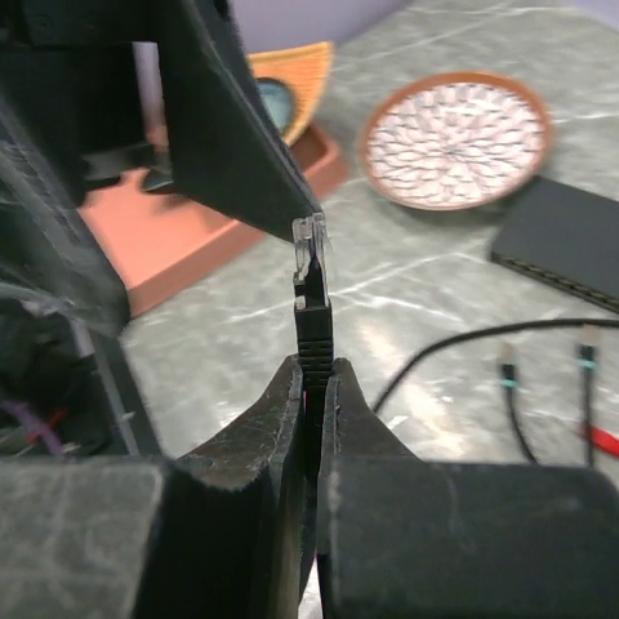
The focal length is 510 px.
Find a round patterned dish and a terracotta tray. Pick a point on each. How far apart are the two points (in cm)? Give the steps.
Round patterned dish: pixel (457, 141), depth: about 58.2 cm
Terracotta tray: pixel (164, 241), depth: about 61.6 cm
Difference across the image: about 36.5 cm
Depth difference = 61.6 - 58.2 = 3.4 cm
Distance = sqrt(difference across the image^2 + depth difference^2) = sqrt(36.5^2 + 3.4^2) = 36.7 cm
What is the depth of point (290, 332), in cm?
52.8
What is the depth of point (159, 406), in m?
0.53
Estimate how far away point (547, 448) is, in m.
0.41
